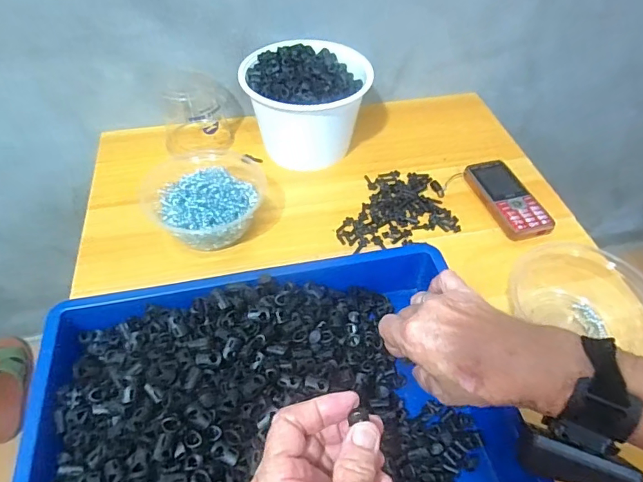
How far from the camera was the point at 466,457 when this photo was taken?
38.0 cm

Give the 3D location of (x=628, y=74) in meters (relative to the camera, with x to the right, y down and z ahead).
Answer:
(0.546, -0.296, 0.824)

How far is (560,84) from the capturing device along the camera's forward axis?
2.637 feet

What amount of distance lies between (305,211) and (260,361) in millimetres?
250

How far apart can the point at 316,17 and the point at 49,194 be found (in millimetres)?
522

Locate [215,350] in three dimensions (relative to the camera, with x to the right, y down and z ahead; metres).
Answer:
(-0.086, 0.089, 0.377)

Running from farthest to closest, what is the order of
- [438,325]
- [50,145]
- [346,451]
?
[50,145] → [438,325] → [346,451]

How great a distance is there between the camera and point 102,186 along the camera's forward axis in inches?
24.03

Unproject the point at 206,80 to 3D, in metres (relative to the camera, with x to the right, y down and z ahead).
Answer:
(-0.163, -0.228, 0.658)

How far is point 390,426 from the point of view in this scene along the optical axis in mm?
382

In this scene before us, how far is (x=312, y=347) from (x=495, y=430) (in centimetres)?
17.0

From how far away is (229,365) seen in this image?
0.375m

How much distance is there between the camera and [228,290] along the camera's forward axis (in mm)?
429

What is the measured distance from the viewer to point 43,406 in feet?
1.182

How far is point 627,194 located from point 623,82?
32.5 cm

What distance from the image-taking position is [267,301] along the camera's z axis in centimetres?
41.7

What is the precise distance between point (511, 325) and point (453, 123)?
1.461ft

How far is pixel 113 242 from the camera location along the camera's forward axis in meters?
0.543

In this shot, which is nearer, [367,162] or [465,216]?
[465,216]

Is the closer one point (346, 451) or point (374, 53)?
point (346, 451)

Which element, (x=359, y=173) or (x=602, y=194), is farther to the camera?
(x=602, y=194)

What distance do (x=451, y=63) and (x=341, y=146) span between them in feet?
0.803

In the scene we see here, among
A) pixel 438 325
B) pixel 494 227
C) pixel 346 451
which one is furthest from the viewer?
pixel 494 227
